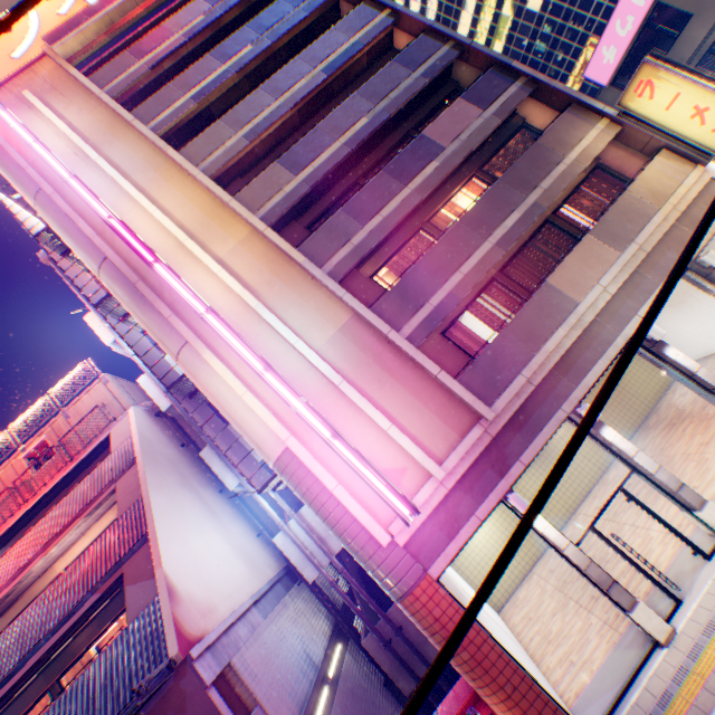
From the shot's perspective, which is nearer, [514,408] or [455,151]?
[514,408]

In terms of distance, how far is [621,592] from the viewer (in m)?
7.99

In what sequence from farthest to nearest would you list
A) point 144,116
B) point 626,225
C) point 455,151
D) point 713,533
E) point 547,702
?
1. point 144,116
2. point 455,151
3. point 626,225
4. point 713,533
5. point 547,702

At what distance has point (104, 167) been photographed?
505 inches

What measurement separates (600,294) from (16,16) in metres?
11.8

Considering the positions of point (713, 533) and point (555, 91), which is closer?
point (713, 533)

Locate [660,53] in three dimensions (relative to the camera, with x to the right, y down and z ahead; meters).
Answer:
(15.03, -15.09, 17.72)

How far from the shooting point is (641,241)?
10219 millimetres

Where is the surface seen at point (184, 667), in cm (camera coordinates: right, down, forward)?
(-369, 662, 763)

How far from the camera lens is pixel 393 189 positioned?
11555 millimetres

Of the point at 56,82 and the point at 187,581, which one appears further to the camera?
the point at 56,82

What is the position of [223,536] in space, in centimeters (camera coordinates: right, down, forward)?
(-481, 646, 1288)

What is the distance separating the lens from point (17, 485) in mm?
15461

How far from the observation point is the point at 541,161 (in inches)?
447

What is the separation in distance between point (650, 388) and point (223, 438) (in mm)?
18444

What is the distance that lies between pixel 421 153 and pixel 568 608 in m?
15.2

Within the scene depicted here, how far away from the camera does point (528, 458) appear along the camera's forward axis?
29.4 ft

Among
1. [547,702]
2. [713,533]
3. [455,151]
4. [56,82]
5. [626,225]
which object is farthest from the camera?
[56,82]

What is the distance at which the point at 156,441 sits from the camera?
14.9 meters

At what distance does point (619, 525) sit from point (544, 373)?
22.3 ft

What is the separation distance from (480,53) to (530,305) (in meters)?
9.95

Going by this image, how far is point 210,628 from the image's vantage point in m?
8.84

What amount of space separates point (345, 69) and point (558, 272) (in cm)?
1170
